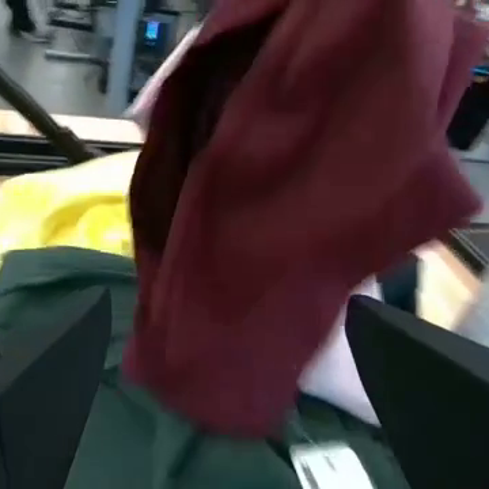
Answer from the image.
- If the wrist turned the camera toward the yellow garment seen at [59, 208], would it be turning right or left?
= left
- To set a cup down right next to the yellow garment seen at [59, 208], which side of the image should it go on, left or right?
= left
